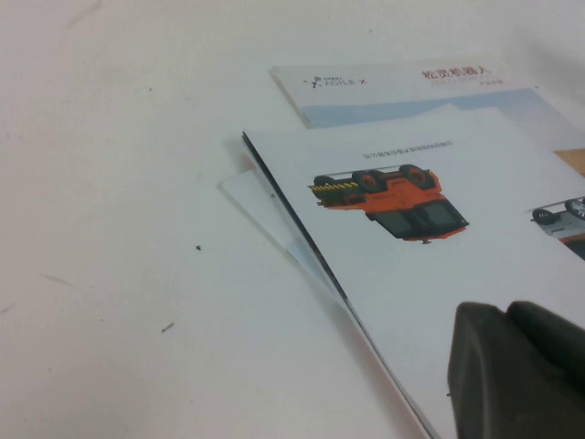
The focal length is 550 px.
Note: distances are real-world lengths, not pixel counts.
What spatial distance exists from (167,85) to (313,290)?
0.611 ft

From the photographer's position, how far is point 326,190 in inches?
12.73

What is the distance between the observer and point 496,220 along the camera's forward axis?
32.6 cm

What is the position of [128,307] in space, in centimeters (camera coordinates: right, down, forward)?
(-7.6, 3.8, 25.7)

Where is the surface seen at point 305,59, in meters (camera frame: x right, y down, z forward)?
(0.009, -0.127, 0.430)

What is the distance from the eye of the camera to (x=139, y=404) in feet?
0.75

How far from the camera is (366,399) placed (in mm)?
241

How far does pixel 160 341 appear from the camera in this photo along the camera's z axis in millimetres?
247

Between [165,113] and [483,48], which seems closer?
[165,113]

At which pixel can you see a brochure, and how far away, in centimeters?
(411, 248), 30.1 centimeters

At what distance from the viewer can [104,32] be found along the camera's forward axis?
40.1 centimetres

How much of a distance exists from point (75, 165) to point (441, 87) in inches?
10.91

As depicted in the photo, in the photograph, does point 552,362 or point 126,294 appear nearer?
point 552,362

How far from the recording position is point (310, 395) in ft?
0.78

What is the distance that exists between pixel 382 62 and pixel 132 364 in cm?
31.6

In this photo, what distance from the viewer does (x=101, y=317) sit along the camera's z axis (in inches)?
9.96

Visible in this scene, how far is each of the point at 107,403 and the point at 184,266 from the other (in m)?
0.07

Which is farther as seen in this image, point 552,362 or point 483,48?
point 483,48
